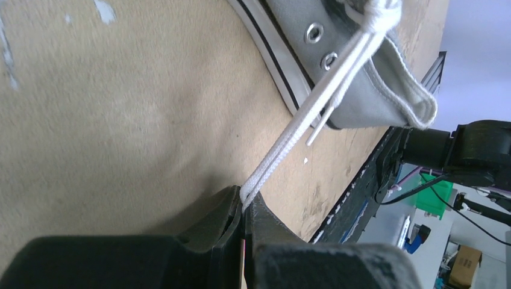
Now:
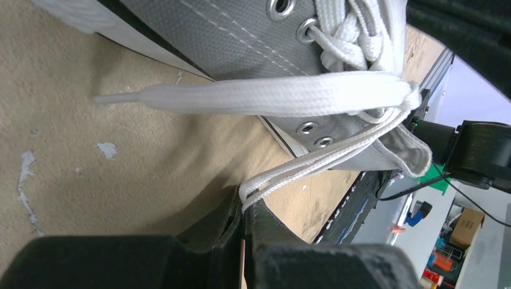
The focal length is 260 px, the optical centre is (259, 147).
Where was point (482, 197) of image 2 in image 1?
[476, 235]
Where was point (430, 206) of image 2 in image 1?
[429, 229]
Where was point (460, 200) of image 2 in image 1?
[455, 237]
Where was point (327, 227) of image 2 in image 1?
[328, 222]
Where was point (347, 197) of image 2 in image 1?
[348, 193]
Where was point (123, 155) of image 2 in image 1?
[120, 25]
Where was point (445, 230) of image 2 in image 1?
[443, 270]
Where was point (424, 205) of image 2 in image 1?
[422, 228]
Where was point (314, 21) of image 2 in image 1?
out of view
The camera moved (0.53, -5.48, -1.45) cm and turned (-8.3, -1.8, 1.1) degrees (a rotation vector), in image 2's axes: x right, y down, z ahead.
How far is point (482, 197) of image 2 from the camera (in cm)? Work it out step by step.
Match in image 1: (476, 235)
Lens distortion: small
With the camera's turn undone = (476, 235) rotated by (8.3, 1.8, -1.1) degrees = (483, 192)
Disparity in y = 192 − 197 = -5 px, too small to triangulate
Depth ≈ 251.1 cm
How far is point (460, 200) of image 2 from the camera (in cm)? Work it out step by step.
Match in image 1: (455, 237)
Lens distortion: small
With the camera's turn undone = (455, 237) rotated by (8.3, 1.8, -1.1) degrees = (462, 194)
Disparity in y = 194 − 200 = -6 px, too small to triangulate
Depth ≈ 271.7 cm
